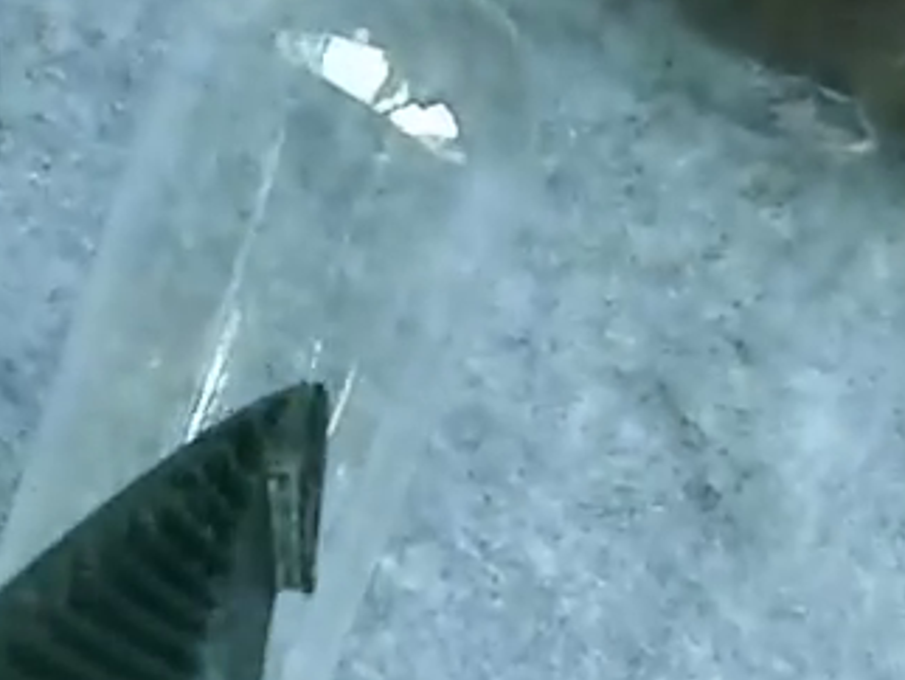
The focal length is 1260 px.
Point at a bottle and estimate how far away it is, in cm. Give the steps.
Location: (335, 133)
Opposite edges: (111, 219), (423, 323)
Size in the image = sqrt((423 - 111)^2 + (323 - 219)^2) = 329 px
Real size: about 4.2 cm
Depth = focal length * real size / size in the image = 1260 * 4.2 / 329 = 16.1 cm
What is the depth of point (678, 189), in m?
0.16
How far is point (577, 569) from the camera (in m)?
0.17
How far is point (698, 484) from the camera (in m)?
0.16
